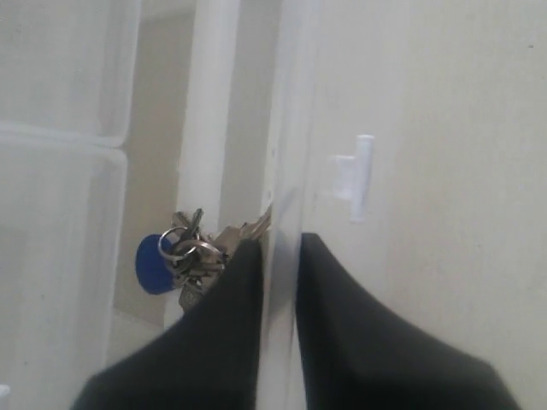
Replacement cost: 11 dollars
Prompt: How much is the distance from point (427,87) to point (397,215) in inches?
Response: ~2.9in

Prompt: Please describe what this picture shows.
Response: The picture shows a bunch of metal keys with a round blue fob among pale, box-like surfaces, with dark gripper fingers at the bottom edge.

Prompt: How far is point (514,184) to point (412,156) in inches?
Response: ~2.1in

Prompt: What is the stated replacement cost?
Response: 11 dollars

Prompt: Between the handle seen at (359,176) and point (424,148), what's the distance in inches?
Response: ~1.6in

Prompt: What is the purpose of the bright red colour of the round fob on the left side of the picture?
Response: The round fob is blue, not red.

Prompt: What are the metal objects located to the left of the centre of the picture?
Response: They are a bunch of keys.

